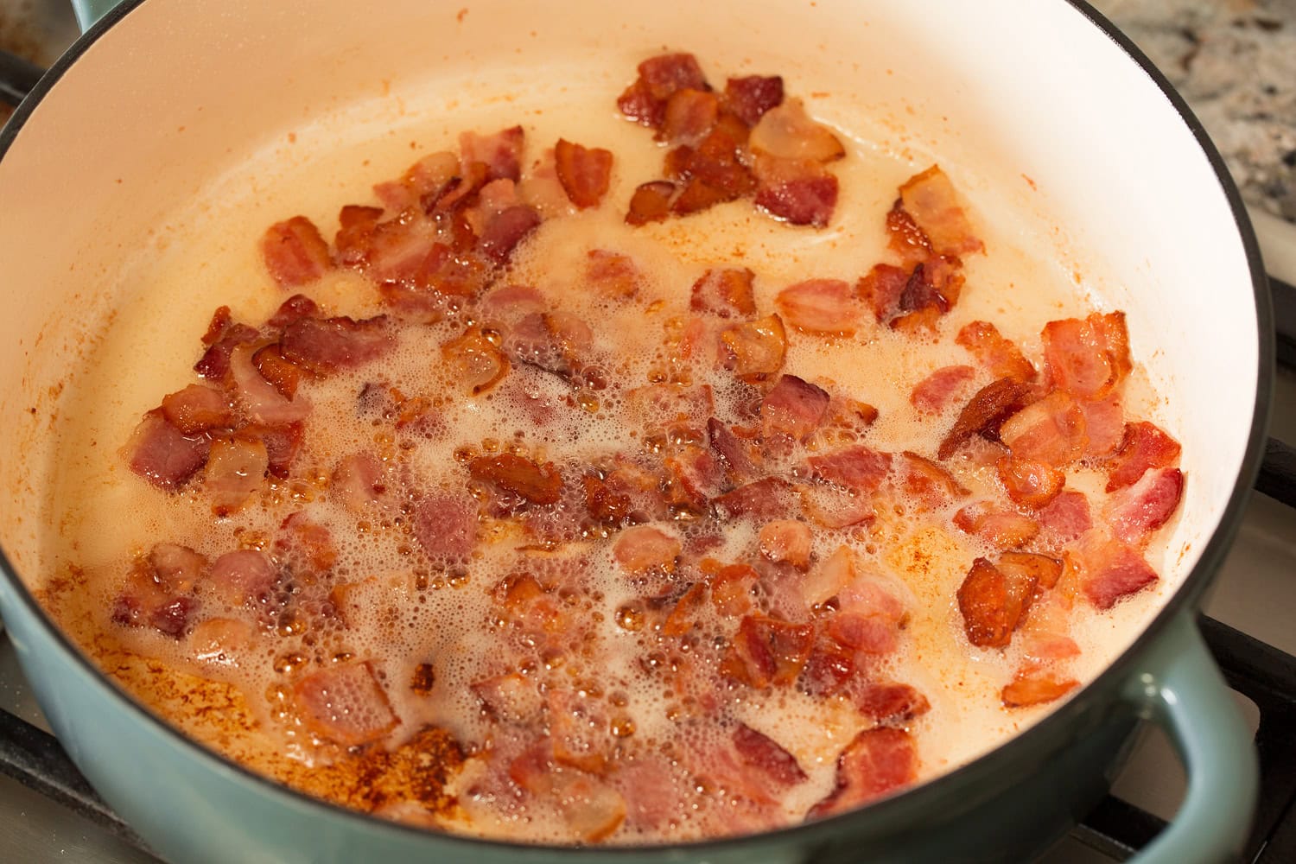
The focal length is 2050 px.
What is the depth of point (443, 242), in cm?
51.3
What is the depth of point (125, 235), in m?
0.51
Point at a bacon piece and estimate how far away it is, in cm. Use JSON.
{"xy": [870, 770], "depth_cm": 41.8}
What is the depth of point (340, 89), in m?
0.54
